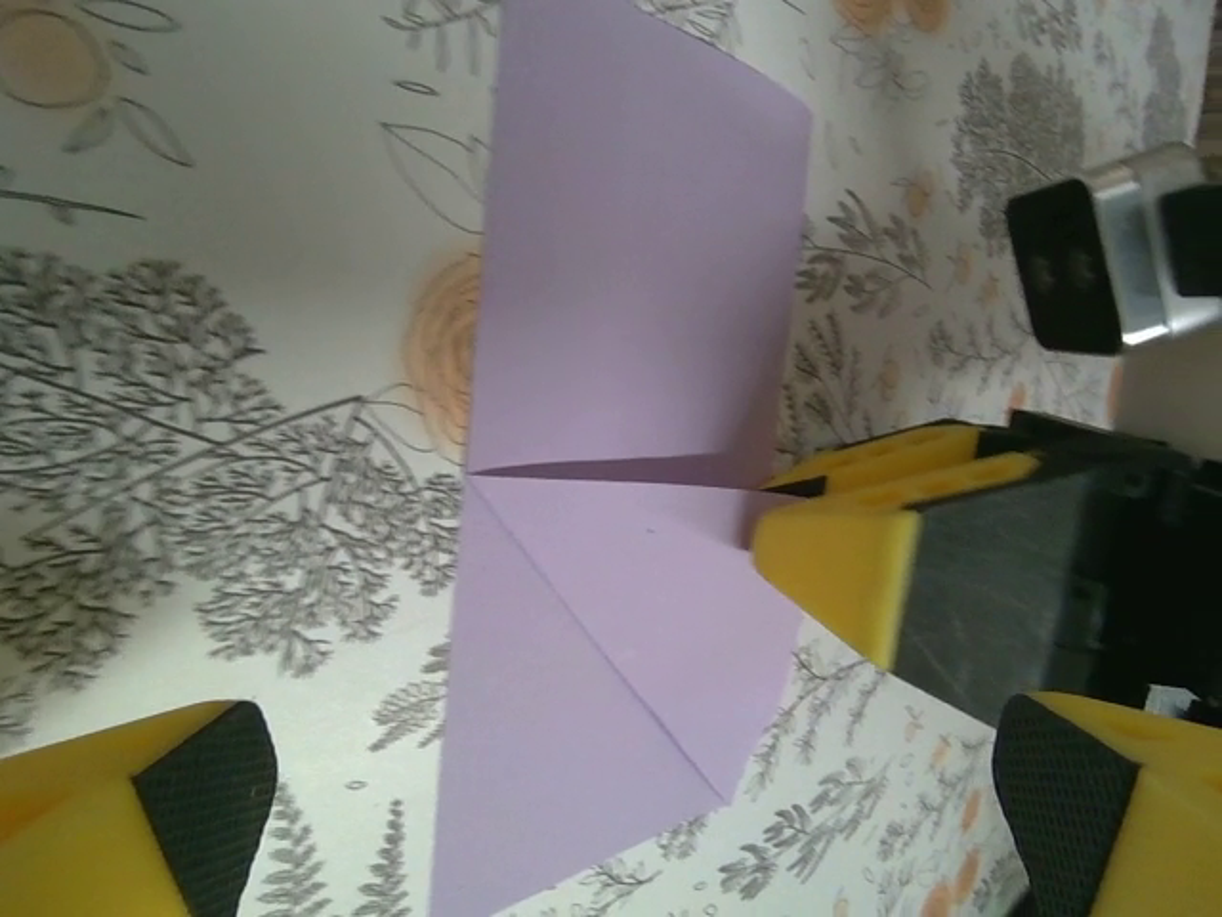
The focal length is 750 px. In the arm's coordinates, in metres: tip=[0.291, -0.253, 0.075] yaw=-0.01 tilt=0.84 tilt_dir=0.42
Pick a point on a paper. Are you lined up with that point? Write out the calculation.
Paper: pixel (621, 650)
Spot straight below the gripper: (396, 618)
Gap right in the image ≈ 0.057 m
Gap up in the image ≈ -0.023 m
Image right, in the arm's axes = (cos(yaw), sin(yaw)) = (cos(-0.01), sin(-0.01)) = (1.000, -0.010)
Image up, in the arm's axes = (-sin(yaw), cos(yaw)) = (0.010, 1.000)
Move = gap right × image right + gap up × image up = 0.057 × (1.000, -0.010) + (-0.023) × (0.010, 1.000) = (0.057, -0.024) m
Target = tip + move = (0.291, -0.253) + (0.057, -0.024) = (0.348, -0.277) m
Distance to move = √(0.057² + (-0.024)²) = 0.062 m
Lined up (within 0.02 m)? 0.062 ≥ 0.02, so no
